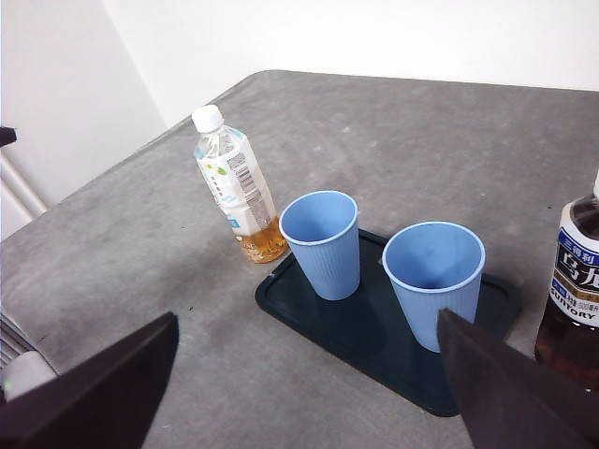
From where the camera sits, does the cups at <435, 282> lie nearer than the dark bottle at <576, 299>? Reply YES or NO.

NO.

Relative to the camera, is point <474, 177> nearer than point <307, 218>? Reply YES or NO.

NO.

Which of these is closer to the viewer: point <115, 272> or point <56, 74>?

point <115, 272>

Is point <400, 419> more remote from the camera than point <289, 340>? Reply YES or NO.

NO.

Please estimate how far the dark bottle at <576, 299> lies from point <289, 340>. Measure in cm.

28

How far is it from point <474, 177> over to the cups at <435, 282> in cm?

22

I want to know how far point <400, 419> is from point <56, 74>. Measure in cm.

131

